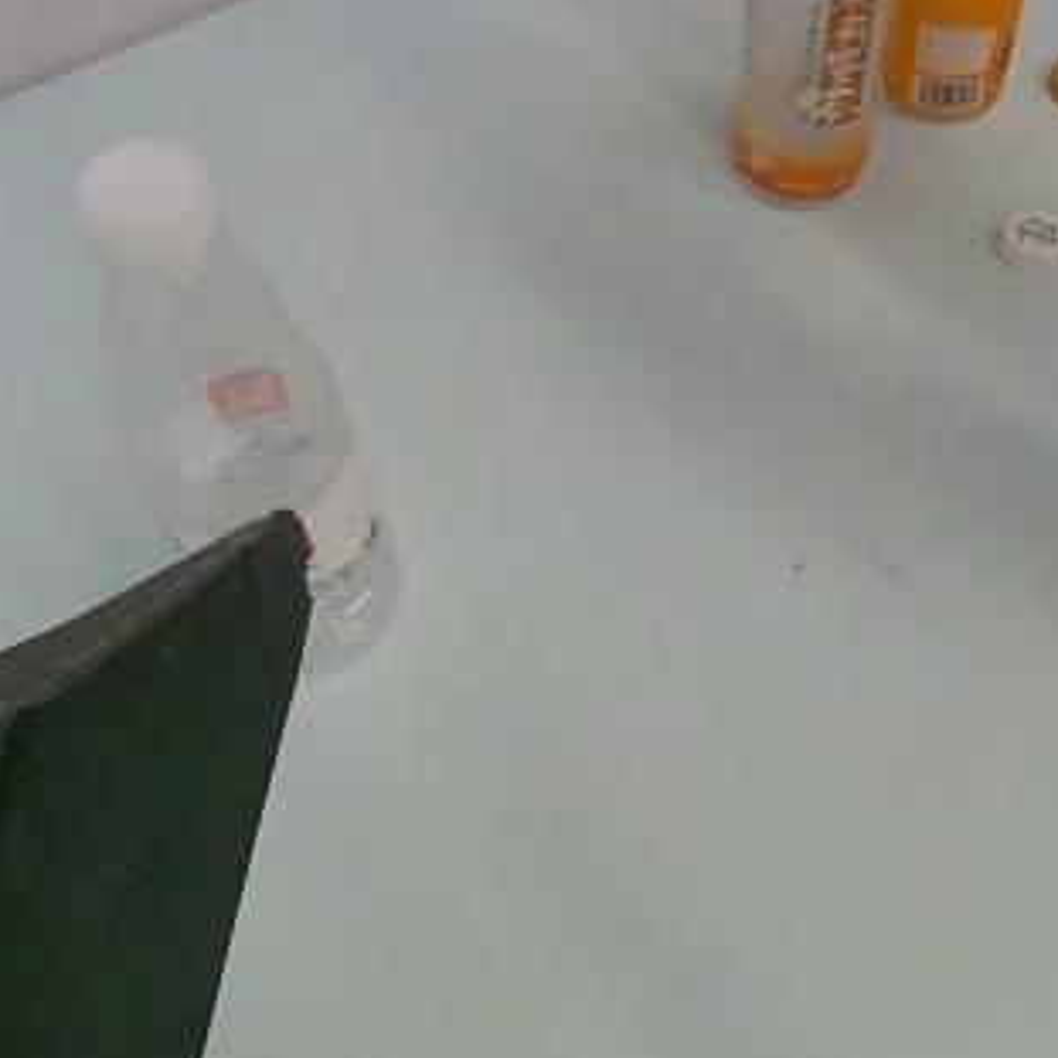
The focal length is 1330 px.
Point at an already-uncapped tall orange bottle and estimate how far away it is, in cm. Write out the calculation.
Location: (807, 52)
Opposite edges: (745, 1), (885, 9)
Size in pixels = √((885 − 745)² + (9 − 1)²) = 140 px
Real size ≈ 5.7 cm
Distance = focal length × real size / size in pixels = 1330 × 5.7 / 140 = 54.1 cm
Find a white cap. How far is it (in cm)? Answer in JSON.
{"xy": [147, 192], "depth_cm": 32.4}
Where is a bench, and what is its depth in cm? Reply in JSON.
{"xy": [634, 719], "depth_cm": 47.6}
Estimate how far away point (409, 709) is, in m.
0.478
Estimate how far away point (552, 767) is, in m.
0.466
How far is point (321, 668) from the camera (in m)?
0.479
